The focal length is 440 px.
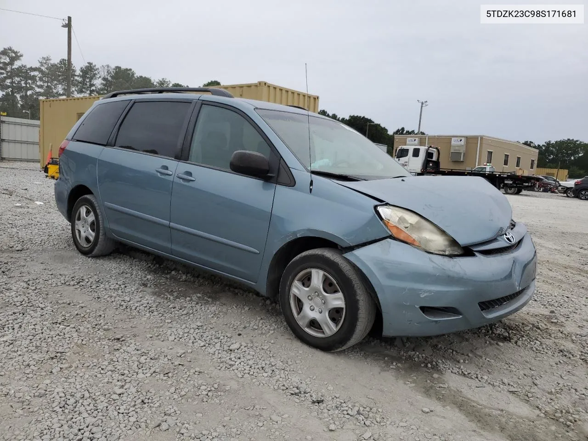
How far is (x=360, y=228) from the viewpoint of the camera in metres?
2.75

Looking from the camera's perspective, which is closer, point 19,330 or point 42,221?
point 19,330

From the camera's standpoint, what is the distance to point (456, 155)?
3281 centimetres

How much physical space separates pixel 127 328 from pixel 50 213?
17.5ft

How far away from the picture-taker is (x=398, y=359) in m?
2.94

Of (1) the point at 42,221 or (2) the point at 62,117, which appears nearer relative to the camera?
(1) the point at 42,221

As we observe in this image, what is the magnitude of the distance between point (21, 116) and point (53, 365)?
214 ft

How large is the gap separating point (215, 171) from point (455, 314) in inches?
80.2

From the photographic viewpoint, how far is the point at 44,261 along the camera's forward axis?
4.59m

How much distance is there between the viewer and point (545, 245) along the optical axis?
7.29 metres

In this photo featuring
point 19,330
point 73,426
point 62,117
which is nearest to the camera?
point 73,426

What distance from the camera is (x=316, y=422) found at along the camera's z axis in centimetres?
223

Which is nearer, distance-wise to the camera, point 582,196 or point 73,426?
point 73,426

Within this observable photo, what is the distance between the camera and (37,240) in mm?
5449

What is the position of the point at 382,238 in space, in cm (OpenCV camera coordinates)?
(54, 11, 269)

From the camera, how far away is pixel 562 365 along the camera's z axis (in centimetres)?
295

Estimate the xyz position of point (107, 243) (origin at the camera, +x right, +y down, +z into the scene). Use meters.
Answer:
(-1.95, 0.24, 4.63)

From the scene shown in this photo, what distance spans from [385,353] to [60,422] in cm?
195

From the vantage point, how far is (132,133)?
4305 mm

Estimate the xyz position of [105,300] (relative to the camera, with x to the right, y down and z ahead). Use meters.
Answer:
(-1.56, 0.66, 3.66)

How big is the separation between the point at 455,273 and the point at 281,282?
115cm

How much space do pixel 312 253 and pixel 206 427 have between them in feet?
4.01

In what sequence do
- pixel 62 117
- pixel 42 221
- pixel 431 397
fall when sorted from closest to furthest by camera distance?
pixel 431 397 → pixel 42 221 → pixel 62 117
